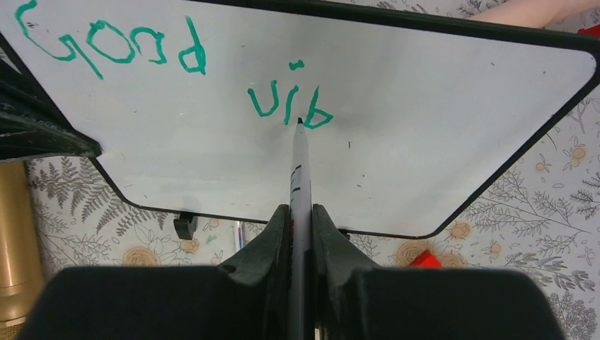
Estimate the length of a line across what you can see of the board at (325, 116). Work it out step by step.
Real size ~ 28.9 cm
Endpoints: (42, 86), (530, 138)
Size in pixels = sqrt((530 - 42)**2 + (138 - 86)**2) = 491 px
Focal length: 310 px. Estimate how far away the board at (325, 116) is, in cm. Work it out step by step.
Distance from the camera = focal length * real size / size in pixels = 310 * 28.9 / 491 = 18.2 cm
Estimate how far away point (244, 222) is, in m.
0.317
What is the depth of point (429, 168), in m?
0.211
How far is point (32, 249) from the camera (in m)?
0.296
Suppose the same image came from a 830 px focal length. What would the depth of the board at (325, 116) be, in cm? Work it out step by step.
Distance from the camera = focal length * real size / size in pixels = 830 * 28.9 / 491 = 48.9 cm
